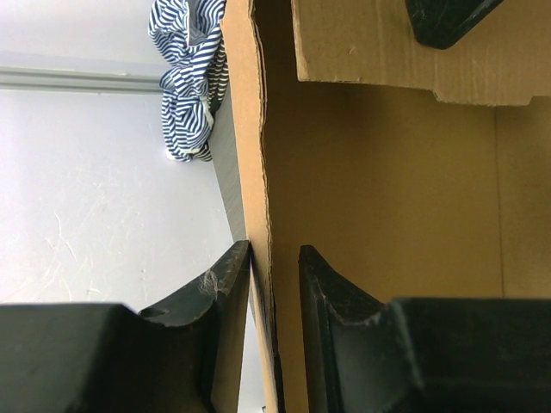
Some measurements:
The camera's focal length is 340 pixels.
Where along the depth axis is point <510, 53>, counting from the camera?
11.8 centimeters
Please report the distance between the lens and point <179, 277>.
66.0 centimeters
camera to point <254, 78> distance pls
11.0 centimeters
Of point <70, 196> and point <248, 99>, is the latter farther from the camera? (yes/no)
No
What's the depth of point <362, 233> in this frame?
17.4 centimeters
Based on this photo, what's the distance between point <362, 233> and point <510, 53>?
9.6 centimeters
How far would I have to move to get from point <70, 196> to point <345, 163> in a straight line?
62.5 centimeters
